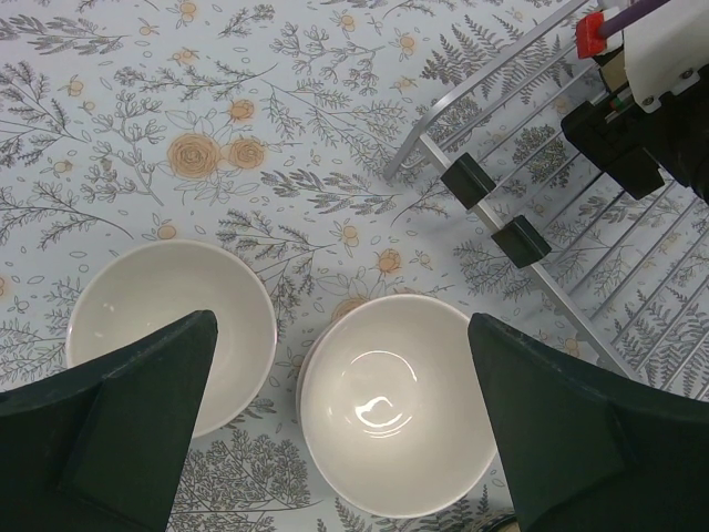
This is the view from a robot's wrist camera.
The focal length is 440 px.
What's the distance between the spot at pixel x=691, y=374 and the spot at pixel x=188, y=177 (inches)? 17.5 in
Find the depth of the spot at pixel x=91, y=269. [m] 0.309 m
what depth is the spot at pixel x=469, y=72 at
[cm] 39.9 cm
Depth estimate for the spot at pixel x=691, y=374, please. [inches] 14.3 in
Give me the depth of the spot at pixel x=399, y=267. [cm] 34.4 cm
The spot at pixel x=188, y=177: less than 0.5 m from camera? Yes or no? Yes
